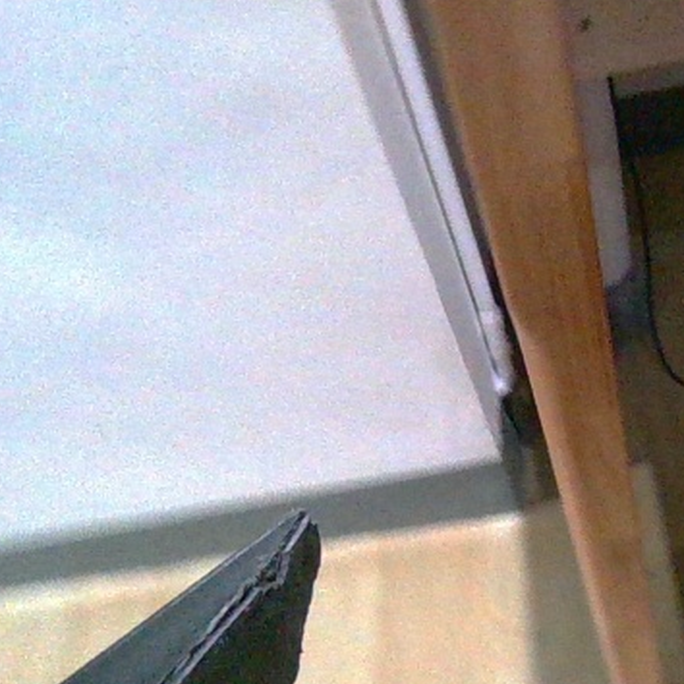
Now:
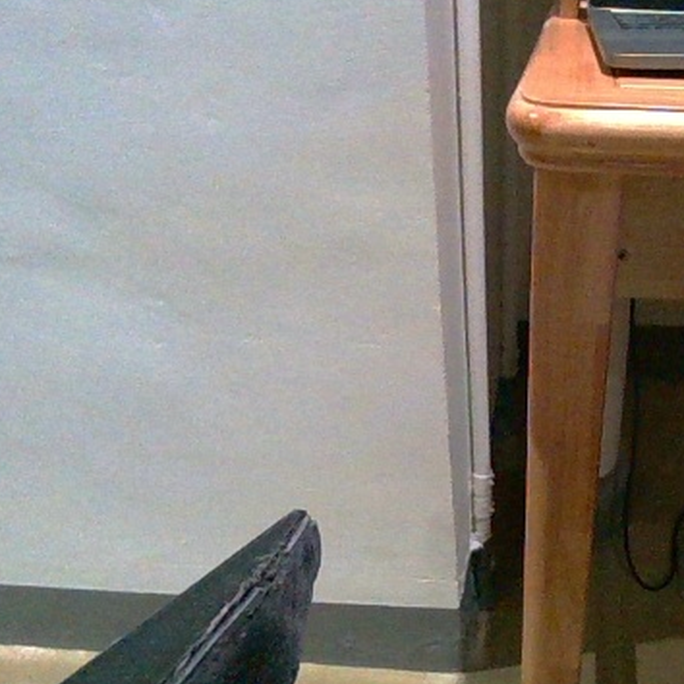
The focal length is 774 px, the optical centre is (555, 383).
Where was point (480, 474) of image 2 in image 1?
[486, 312]
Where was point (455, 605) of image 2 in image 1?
[495, 453]
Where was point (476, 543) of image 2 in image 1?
[501, 384]
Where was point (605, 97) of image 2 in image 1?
out of view
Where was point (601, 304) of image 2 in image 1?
[563, 122]
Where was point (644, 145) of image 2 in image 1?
out of view
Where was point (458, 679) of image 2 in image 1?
[519, 515]
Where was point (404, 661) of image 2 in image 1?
[460, 514]
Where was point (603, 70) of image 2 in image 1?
out of view
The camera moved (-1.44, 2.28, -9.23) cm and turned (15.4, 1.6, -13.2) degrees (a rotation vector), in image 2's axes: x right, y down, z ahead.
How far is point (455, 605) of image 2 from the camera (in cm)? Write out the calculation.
In image 1: (495, 453)
Lens distortion: small
Corrected for the turn = (495, 453) rotated by (-15.4, -1.6, 13.2) degrees = (429, 652)
Parallax in y = 652 - 605 = 47 px
Pixels from centre = 652 - 383 = 269 px
Depth = (focal length · move down - pixels from centre · move ahead) / parallax = (774 · 2.28 - 269 · (-9.23)) / 47 = (1764.72 - (-2482.87)) / 47 = 4247.59 / 47 = 90.4 cm
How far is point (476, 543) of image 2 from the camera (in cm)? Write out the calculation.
In image 1: (501, 384)
Lens distortion: small
Corrected for the turn = (501, 384) rotated by (-15.4, -1.6, 13.2) degrees = (454, 580)
Parallax in y = 580 - 543 = 37 px
Pixels from centre = 580 - 383 = 197 px
Depth = (focal length · move down - pixels from centre · move ahead) / parallax = (774 · 2.28 - 197 · (-9.23)) / 37 = (1764.72 - (-1818.31)) / 37 = 3583.03 / 37 = 96.8 cm
